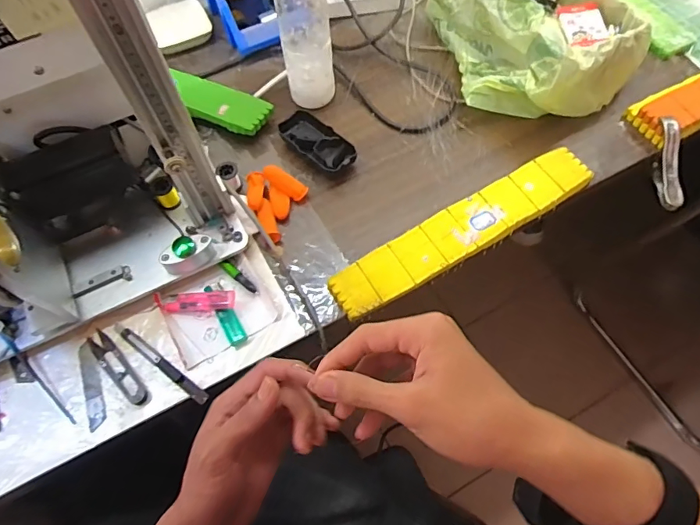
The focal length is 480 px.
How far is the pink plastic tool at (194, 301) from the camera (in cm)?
53.7
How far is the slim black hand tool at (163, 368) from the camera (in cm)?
51.6
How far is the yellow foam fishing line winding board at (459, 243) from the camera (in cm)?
57.4
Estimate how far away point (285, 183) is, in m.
0.60
